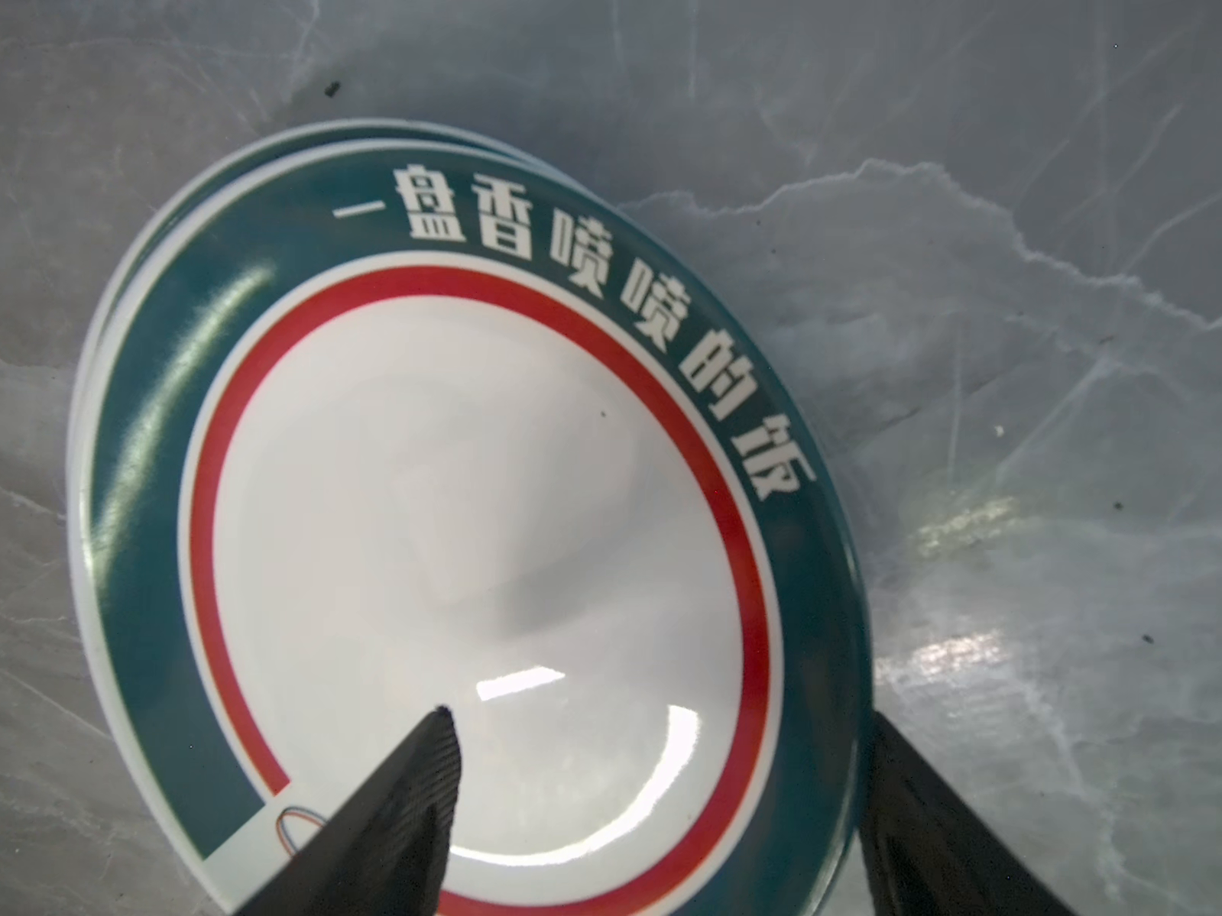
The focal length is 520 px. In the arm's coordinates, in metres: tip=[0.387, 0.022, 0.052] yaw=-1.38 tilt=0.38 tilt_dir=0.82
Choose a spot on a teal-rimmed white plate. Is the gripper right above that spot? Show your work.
Teal-rimmed white plate: pixel (445, 469)
Going straight down, the gripper lands at: (683, 652)
Error right in the picture ≈ -0.056 m
Error up in the picture ≈ 0.039 m
Picture right, in the arm's axes = (cos(yaw), sin(yaw)) = (cos(-1.38), sin(-1.38)) = (0.190, -0.982)
Picture up, in the arm's axes = (-sin(yaw), cos(yaw)) = (0.982, 0.190)
Move = error right × picture right + error up × picture up = -0.056 × (0.190, -0.982) + 0.039 × (0.982, 0.190) = (0.028, 0.062) m
Goal = tip + move = (0.387, 0.022) + (0.028, 0.062) = (0.415, 0.084) m
Length of the move = √(0.028² + 0.062²) = 0.068 m
Lined up (within 0.02 m)? 0.068 ≥ 0.02, so no
